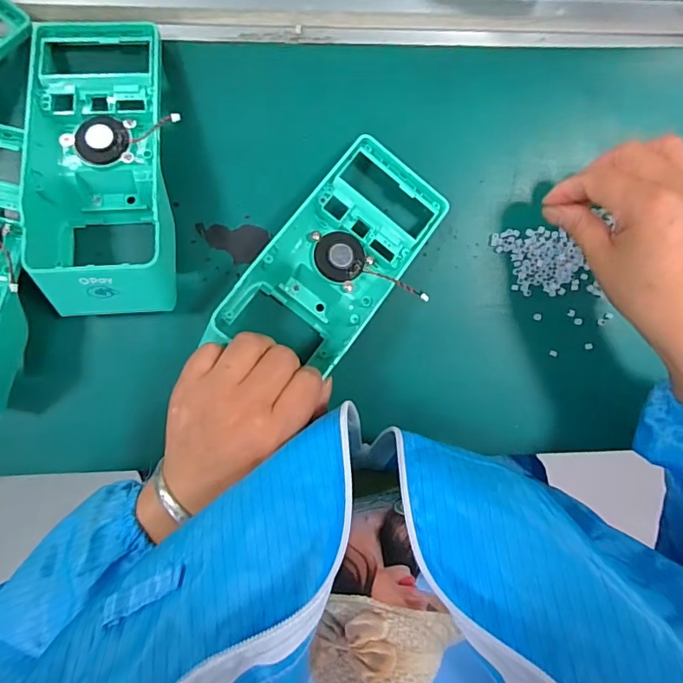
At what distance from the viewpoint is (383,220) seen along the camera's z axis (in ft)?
1.090

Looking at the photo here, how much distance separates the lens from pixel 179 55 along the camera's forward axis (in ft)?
1.099

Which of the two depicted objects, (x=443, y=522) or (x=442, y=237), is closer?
(x=443, y=522)

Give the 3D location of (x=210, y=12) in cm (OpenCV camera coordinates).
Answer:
(-9.1, -22.8, 33.8)

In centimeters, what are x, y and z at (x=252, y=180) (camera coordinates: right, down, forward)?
(-6.3, -11.3, 34.3)

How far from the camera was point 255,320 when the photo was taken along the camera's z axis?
1.162ft

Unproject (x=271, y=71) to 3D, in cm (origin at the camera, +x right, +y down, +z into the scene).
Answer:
(-4.9, -19.0, 34.3)

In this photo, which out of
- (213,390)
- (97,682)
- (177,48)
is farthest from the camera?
(177,48)

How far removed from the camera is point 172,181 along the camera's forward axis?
13.37 inches

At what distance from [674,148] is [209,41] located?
0.312 m

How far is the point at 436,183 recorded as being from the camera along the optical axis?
13.98 inches

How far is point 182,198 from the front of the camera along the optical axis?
341 millimetres

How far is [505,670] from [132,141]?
0.351 metres

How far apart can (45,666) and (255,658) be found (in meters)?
0.101

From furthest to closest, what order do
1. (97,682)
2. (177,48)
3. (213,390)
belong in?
(177,48) > (213,390) > (97,682)

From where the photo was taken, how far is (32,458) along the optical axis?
1.138 feet

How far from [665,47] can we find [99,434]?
1.667ft

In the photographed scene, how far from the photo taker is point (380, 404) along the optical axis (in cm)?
34.4

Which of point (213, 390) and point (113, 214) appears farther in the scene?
point (113, 214)

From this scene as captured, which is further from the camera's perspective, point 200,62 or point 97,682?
point 200,62

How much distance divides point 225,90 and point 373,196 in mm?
125

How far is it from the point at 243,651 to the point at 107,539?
5.31 inches

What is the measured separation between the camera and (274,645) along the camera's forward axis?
196 mm
